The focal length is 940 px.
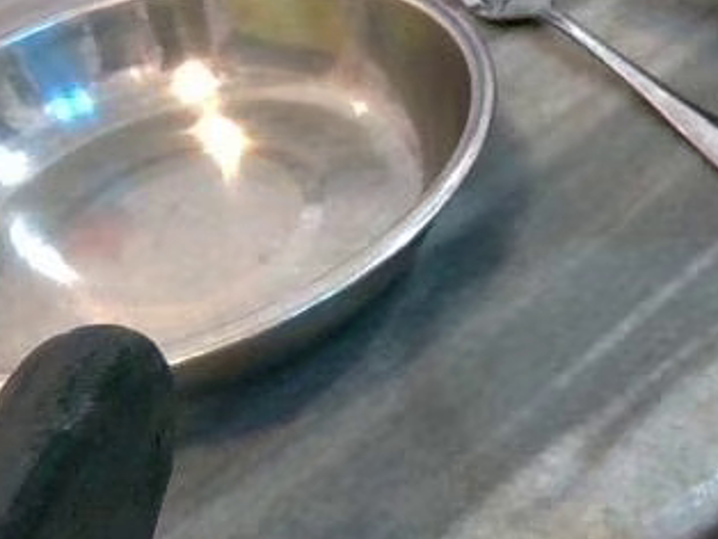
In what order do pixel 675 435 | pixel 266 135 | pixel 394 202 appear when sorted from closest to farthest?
pixel 675 435, pixel 394 202, pixel 266 135

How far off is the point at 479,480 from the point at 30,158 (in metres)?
0.150

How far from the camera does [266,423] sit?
180 mm

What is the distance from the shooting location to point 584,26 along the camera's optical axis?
27.1cm

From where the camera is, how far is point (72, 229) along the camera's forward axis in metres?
0.233

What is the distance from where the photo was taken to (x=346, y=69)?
9.75 inches

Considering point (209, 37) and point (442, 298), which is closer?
point (442, 298)

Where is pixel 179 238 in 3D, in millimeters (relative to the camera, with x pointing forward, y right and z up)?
(227, -43, 7)

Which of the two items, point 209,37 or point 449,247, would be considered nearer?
point 449,247

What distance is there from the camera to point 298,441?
17.5cm

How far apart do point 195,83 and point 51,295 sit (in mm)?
75

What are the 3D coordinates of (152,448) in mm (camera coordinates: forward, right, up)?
(94, -21, -18)

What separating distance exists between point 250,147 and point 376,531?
0.396 feet

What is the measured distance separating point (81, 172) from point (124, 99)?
0.026 meters

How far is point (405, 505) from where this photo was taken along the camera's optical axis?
0.160m

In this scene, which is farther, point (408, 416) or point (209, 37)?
point (209, 37)

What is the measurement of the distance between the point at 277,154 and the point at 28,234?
0.064 metres

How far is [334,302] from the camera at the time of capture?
165 millimetres

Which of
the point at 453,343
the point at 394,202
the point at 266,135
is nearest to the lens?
the point at 453,343

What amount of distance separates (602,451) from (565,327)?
0.031m

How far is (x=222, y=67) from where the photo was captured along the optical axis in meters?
0.260

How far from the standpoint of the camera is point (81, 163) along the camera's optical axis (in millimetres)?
246

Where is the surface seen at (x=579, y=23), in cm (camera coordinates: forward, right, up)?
(26.5, 6.3, 7.0)
